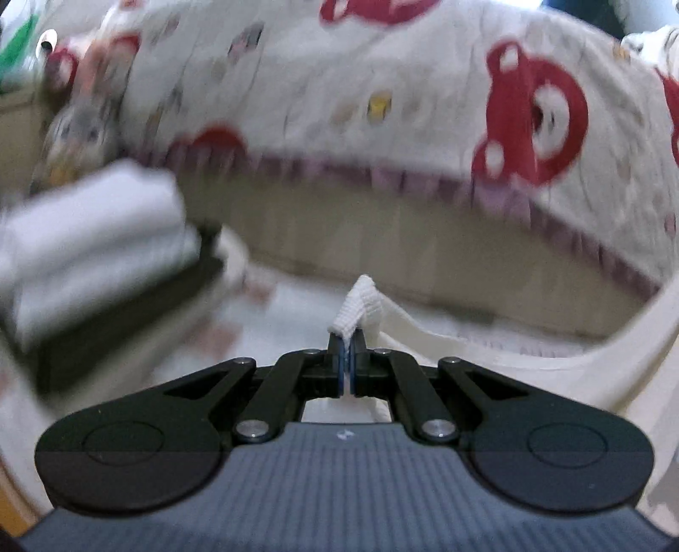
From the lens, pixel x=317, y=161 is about 50.0 cm away.
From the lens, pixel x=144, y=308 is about 30.7 cm away.
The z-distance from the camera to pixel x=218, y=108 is 52.1 cm.
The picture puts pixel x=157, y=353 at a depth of 34.2 cm.
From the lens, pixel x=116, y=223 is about 26.2 cm away.
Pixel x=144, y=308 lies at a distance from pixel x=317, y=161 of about 34.9 cm.
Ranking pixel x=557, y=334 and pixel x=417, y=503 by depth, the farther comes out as pixel x=557, y=334.
